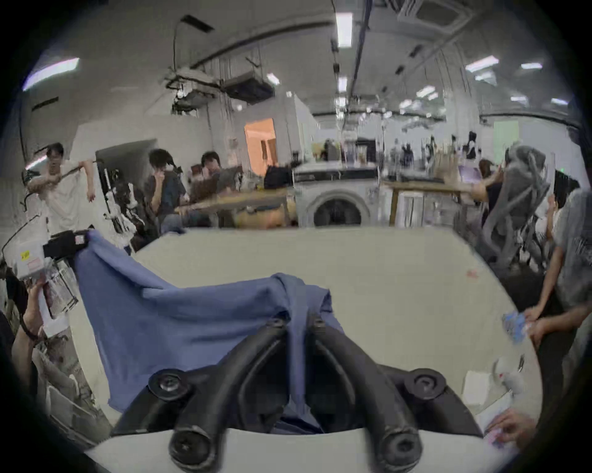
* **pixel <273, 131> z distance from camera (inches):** 208.8
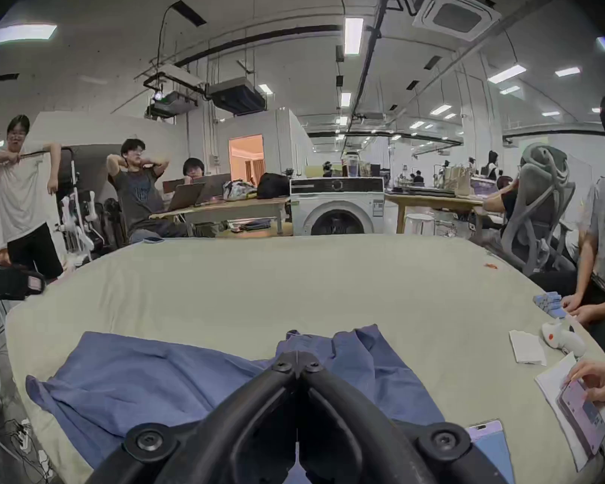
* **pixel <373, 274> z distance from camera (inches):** 22.8
